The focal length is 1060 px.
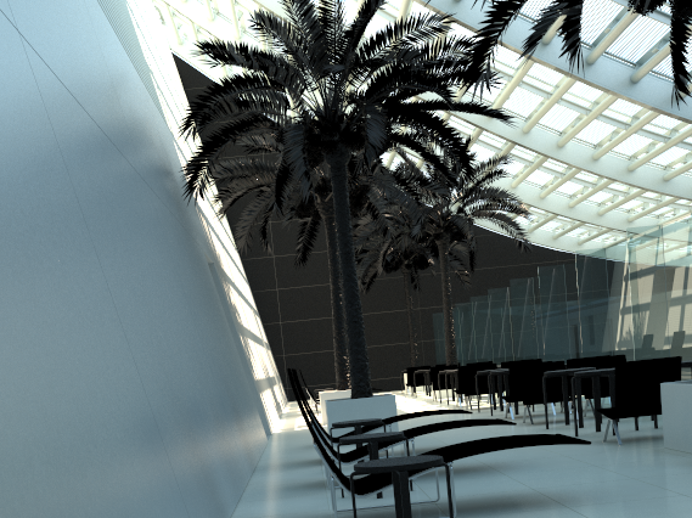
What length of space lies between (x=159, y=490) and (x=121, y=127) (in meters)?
5.88

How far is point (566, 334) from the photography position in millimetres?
21013

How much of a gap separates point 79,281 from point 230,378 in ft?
27.5

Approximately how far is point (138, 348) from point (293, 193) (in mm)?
14001

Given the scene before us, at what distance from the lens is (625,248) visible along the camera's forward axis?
17198 millimetres

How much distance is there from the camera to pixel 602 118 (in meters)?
25.5

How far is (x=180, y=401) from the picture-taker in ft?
25.6

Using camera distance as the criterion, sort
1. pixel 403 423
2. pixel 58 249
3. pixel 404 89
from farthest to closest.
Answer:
pixel 403 423 > pixel 404 89 > pixel 58 249

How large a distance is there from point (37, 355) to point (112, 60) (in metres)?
9.06

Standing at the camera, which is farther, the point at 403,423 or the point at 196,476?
the point at 403,423

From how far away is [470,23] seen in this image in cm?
2234

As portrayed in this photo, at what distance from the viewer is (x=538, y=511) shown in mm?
7166

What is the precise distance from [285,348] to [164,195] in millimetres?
27129

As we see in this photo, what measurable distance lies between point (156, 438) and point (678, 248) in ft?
34.5

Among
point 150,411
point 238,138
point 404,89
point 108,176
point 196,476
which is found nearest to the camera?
point 150,411

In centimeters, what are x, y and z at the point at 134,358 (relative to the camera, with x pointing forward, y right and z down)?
(636, -127, 58)

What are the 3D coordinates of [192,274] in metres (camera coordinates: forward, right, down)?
(13.50, -1.91, 0.19)

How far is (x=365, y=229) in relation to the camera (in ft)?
94.8

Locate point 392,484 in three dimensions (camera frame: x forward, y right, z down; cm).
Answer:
(716, 32, 153)

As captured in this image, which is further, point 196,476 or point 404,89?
point 404,89

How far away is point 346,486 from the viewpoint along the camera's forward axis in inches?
281

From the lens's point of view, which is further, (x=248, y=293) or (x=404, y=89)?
(x=248, y=293)

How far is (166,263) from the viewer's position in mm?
10473
